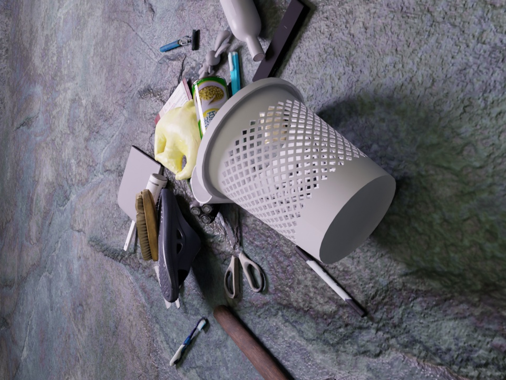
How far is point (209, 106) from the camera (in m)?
0.855
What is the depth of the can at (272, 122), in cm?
77.8
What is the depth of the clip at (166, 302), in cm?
107.2
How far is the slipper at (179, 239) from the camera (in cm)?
100.4
